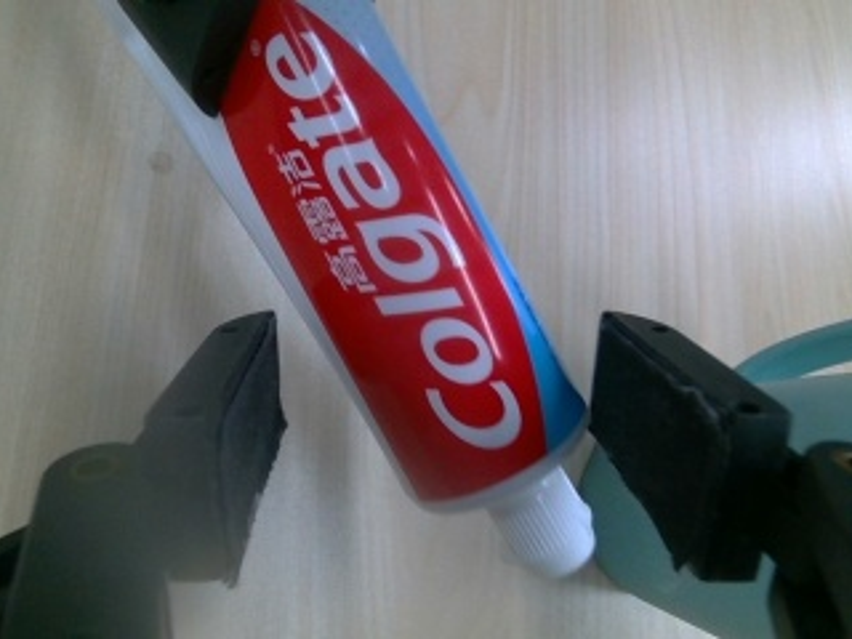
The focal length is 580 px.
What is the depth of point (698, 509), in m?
0.07
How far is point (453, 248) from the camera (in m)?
0.09
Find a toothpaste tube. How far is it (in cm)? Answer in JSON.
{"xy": [294, 99], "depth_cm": 8.8}
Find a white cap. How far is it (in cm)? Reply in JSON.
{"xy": [541, 517], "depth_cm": 10.1}
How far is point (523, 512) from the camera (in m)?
0.10
